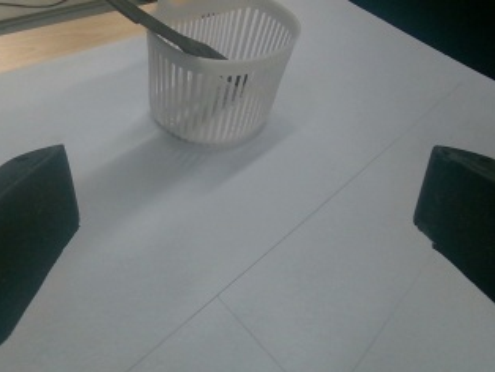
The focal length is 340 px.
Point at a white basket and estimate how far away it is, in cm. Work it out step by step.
Position in the image: (210, 95)
Edges: (150, 72), (282, 72)
Size in the image = 282 - 150 = 132 px
Real size ~ 11.0 cm
Distance from the camera = focal length * real size / size in the image = 340 * 11.0 / 132 = 28.3 cm
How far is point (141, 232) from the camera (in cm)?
25.1
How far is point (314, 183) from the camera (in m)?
0.314
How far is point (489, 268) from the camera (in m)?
0.070
